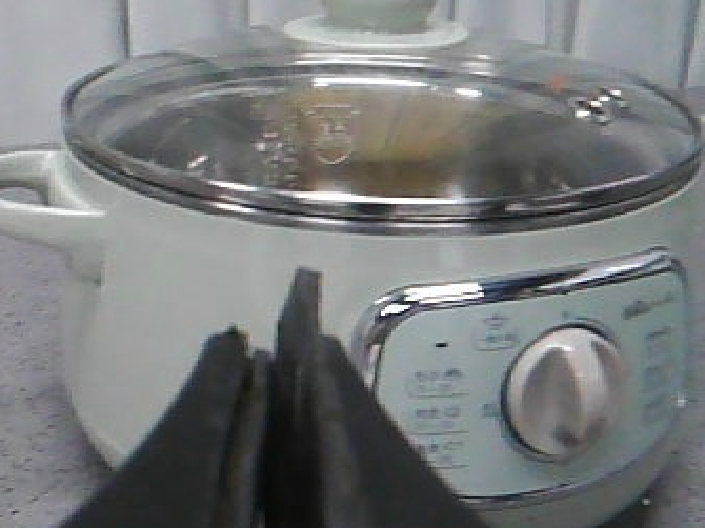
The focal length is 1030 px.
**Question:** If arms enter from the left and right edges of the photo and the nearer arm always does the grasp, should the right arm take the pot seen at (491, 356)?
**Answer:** yes

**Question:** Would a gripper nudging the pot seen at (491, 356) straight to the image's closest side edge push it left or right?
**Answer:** right

